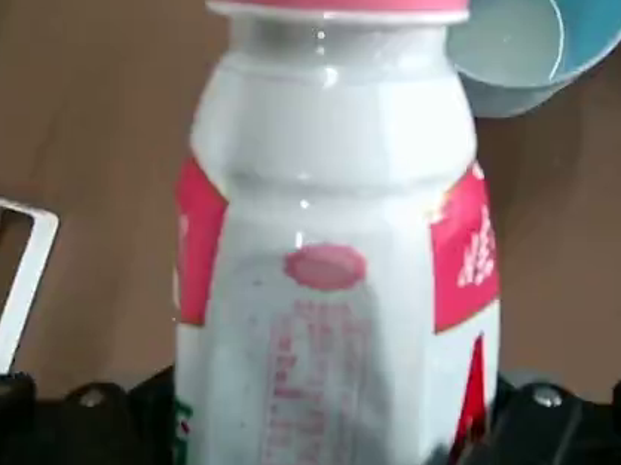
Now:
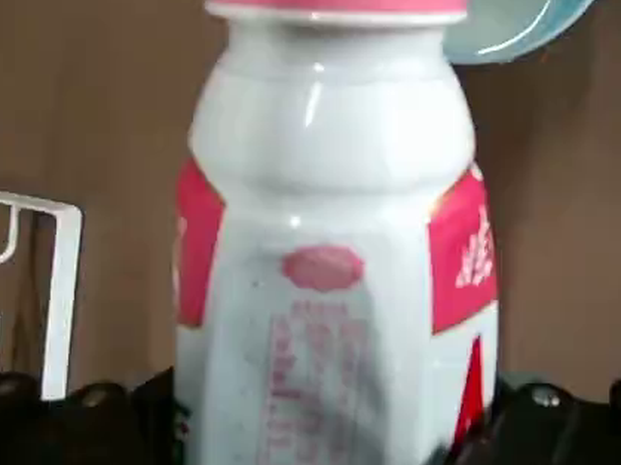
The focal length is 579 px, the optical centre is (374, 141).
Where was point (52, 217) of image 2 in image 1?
[30, 220]
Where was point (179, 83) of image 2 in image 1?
[189, 103]
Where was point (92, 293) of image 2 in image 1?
[51, 307]
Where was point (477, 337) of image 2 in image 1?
on the gripper
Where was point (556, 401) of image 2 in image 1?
on the gripper
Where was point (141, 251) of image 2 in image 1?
[116, 266]
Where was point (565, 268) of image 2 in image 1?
[547, 322]
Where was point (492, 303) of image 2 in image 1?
on the gripper
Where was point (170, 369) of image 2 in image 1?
on the gripper
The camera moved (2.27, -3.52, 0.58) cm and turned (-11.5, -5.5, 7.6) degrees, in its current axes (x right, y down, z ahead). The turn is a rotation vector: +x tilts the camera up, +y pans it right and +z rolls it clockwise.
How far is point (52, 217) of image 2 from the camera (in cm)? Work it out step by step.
Match in image 1: (30, 220)
Lens distortion: small
Without the rotation = (30, 220) rotated by (11.5, 5.5, -7.6) degrees = (110, 141)
Shift in y = 141 - 217 = -76 px
Pixels from centre = 141 - 141 = 0 px
Depth = (focal length * move down - pixels from centre * move ahead) / shift = (579 * (-3.52) - 0 * 0.58) / (-76) = (-2038.08 - 0) / (-76) = -2038.08 / (-76) = 26.8 cm
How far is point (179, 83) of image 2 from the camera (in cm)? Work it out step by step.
Match in image 1: (189, 103)
Lens distortion: small
Without the rotation = (189, 103) rotated by (11.5, 5.5, -7.6) degrees = (233, 8)
Shift in y = 8 - 83 = -75 px
Pixels from centre = 8 - 141 = -133 px
Depth = (focal length * move down - pixels from centre * move ahead) / shift = (579 * (-3.52) - (-133) * 0.58) / (-75) = (-2038.08 - (-77.14)) / (-75) = -1960.94 / (-75) = 26.1 cm
